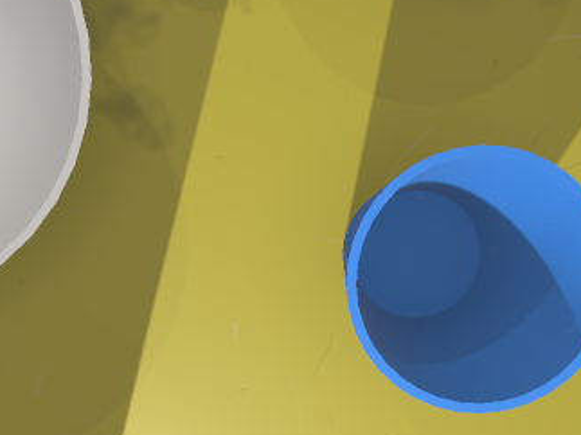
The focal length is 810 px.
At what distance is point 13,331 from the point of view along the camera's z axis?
0.309 m

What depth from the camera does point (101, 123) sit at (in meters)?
0.308

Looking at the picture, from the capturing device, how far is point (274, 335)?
0.319 m

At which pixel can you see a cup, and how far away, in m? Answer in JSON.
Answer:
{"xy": [479, 279], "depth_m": 0.318}

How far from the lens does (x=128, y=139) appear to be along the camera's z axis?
0.310 meters
